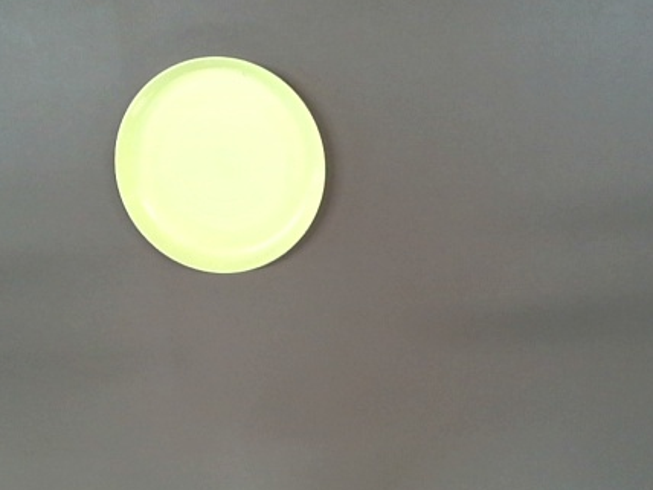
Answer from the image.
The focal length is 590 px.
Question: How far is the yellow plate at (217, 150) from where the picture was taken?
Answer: 52.2 cm.

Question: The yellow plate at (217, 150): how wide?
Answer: 18.4 cm.

